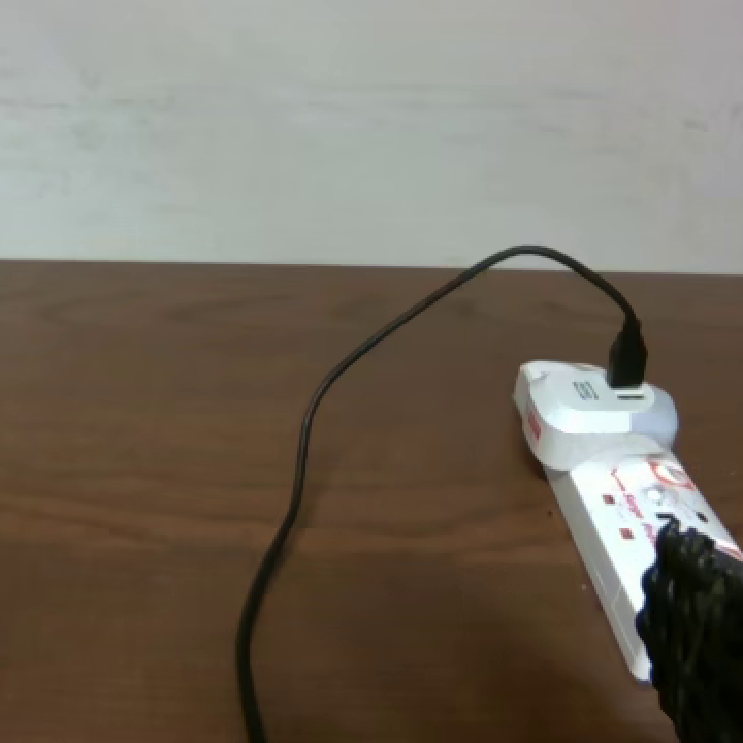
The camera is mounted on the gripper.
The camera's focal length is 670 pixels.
find the forward offset of the black plug from the fingertips along the tool axis
(Unit: m) Around 0.234 metres to go.
quick check: the black plug left or right of the tool tip The answer is right.
